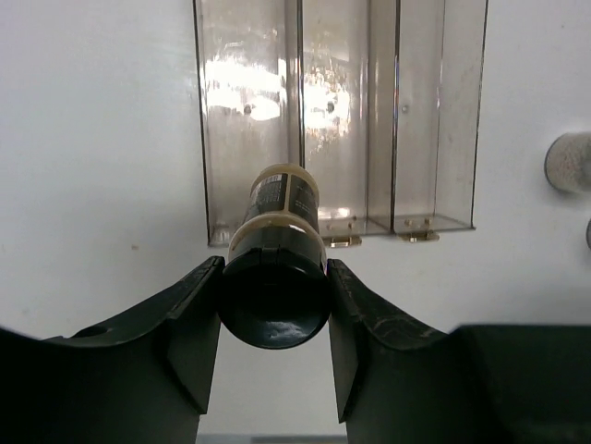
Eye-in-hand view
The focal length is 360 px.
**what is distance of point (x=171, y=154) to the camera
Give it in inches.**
13.2

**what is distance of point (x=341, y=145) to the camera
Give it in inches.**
14.1

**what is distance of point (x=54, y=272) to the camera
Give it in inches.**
13.4

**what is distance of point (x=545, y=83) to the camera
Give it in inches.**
14.9

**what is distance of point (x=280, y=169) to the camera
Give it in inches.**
8.6

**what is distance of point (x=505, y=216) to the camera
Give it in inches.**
15.9

